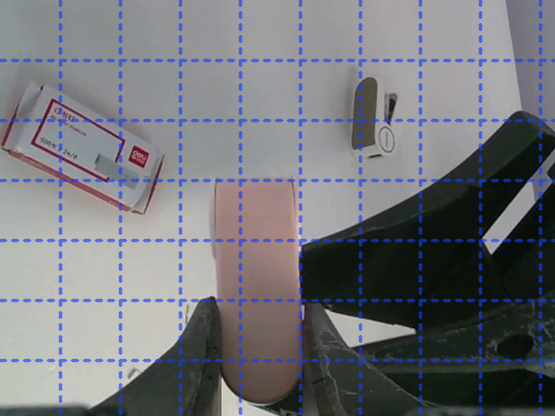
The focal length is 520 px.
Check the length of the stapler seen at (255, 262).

roughly 6.0 centimetres

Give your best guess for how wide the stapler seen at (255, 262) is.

roughly 2.2 centimetres

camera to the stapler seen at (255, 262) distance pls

roughly 13.7 centimetres

